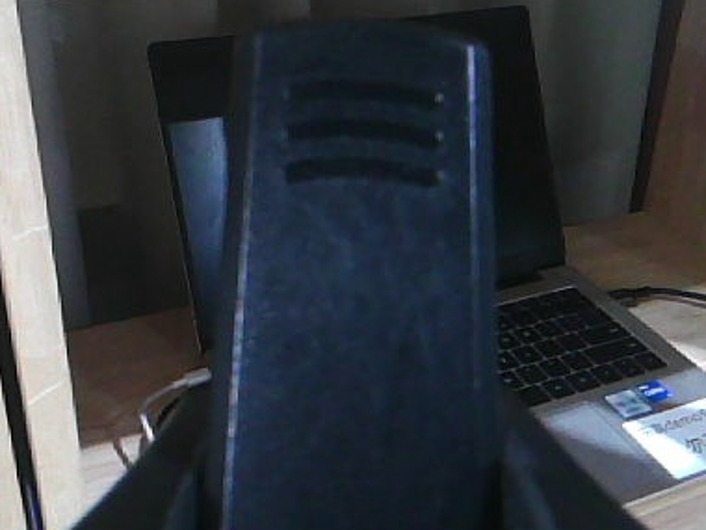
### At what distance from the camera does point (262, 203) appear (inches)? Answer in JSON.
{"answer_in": 3.8}

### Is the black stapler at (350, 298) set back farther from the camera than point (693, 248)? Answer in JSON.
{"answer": false}

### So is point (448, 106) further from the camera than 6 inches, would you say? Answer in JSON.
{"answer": false}

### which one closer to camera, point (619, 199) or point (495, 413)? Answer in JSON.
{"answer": "point (495, 413)"}

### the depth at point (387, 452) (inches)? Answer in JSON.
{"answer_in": 3.4}

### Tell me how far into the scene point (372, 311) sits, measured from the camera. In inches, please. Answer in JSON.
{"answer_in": 3.7}

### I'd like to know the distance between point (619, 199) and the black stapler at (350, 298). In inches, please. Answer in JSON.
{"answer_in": 36.2}

